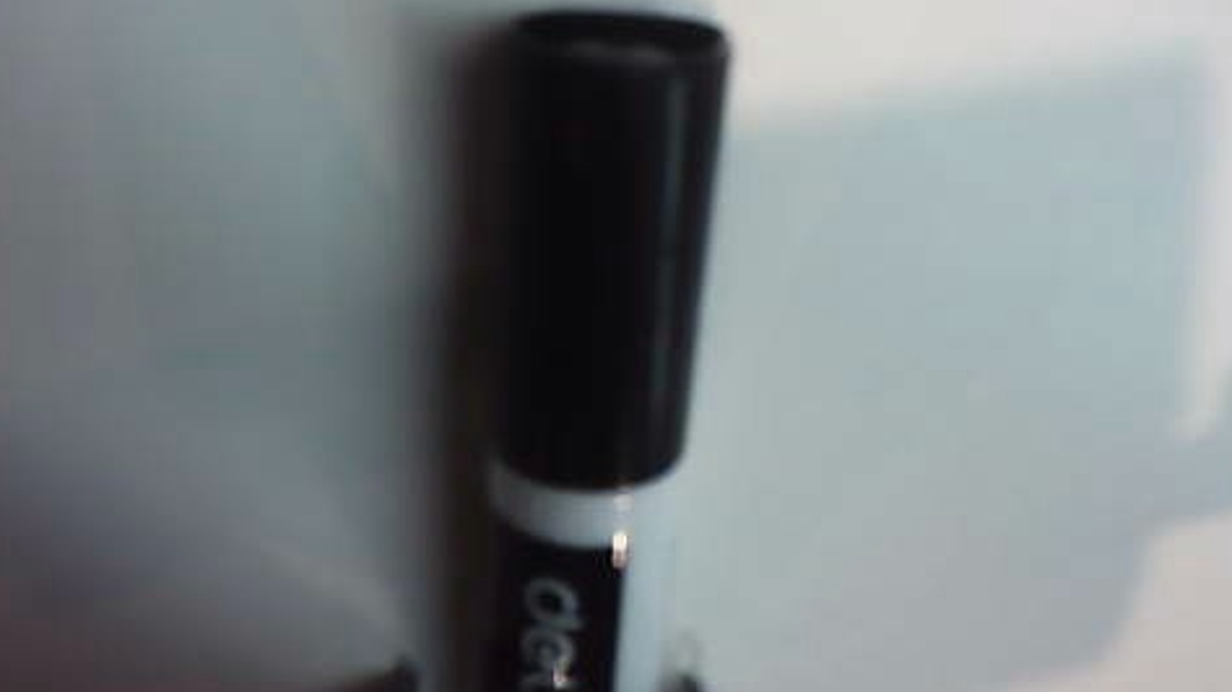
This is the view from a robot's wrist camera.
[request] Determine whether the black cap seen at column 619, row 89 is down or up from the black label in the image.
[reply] Up
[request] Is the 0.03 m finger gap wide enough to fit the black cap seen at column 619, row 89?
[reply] Yes
